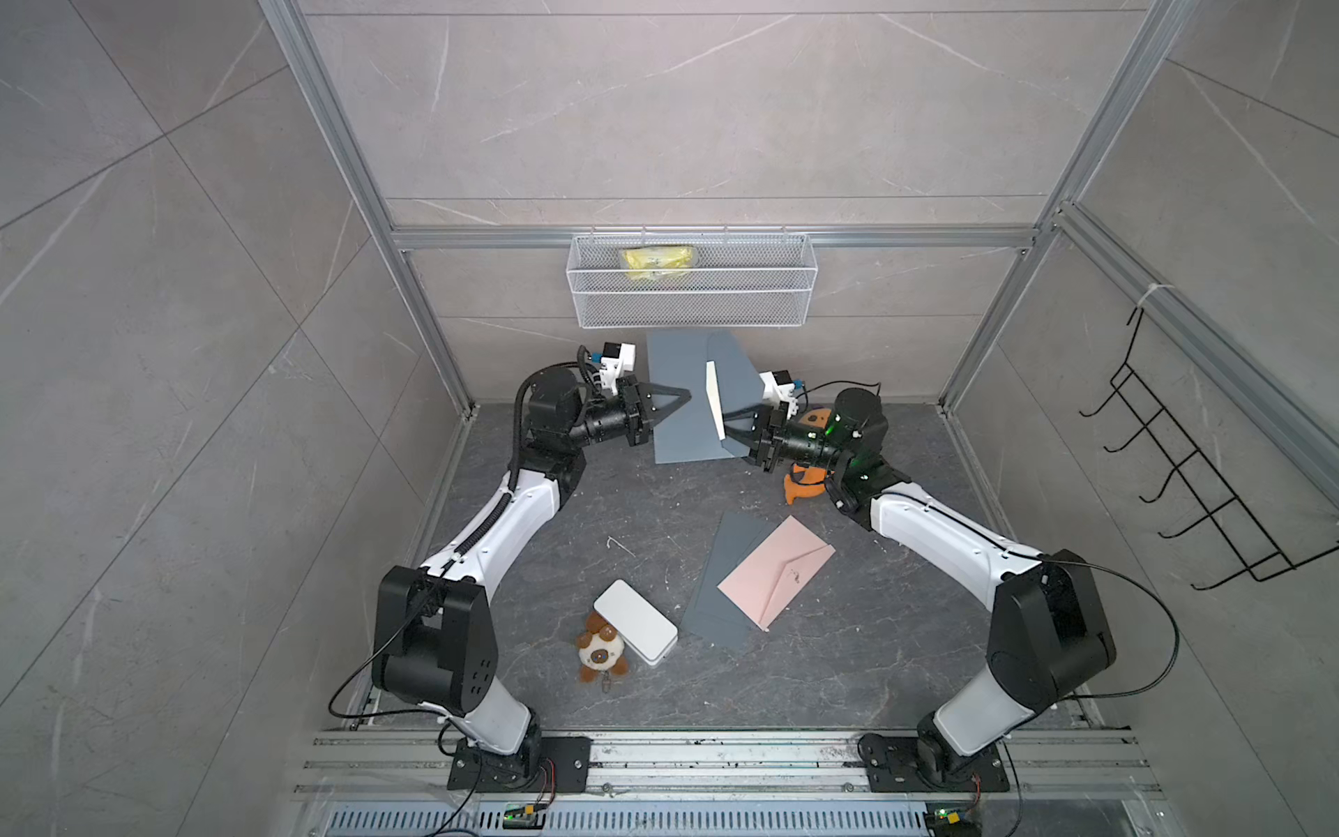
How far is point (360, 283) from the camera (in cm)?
87.5
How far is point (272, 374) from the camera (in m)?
0.69
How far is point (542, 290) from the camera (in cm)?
103.7
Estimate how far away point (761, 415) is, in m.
0.70
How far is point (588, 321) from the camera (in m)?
0.97
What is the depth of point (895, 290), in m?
1.04
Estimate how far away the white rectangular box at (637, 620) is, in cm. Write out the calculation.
True size: about 16.9 cm
Endpoints: (601, 584), (673, 656)
Size in pixels = sqrt((673 - 601)^2 + (656 - 584)^2) = 102 px
Focal length: about 510 px
Distance from the camera = focal length * true size / size in pixels = 510 * 16.9 / 102 = 84.5 cm
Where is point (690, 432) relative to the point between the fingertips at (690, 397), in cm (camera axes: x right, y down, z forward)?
0.1, 5.0, -2.6
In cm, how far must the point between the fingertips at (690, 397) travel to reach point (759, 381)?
10.6
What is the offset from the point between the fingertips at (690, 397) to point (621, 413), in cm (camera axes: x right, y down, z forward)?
-9.4, 2.5, -4.9
